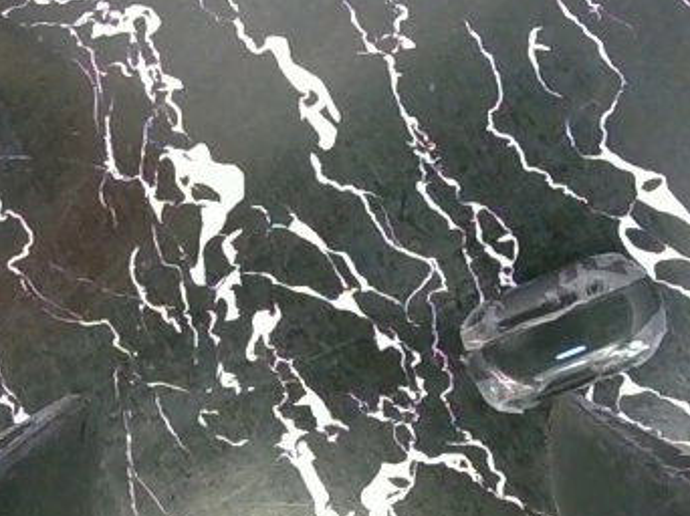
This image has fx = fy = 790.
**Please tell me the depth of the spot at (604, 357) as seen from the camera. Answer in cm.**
The depth is 25.5 centimeters.

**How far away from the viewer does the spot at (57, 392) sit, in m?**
Looks like 0.327 meters.

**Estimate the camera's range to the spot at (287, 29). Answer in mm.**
The spot at (287, 29) sits about 320 millimeters away.

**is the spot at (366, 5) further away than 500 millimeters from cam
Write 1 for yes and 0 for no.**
0

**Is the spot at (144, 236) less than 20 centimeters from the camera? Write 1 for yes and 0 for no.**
0

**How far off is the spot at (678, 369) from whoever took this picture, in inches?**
10.7 inches or so.

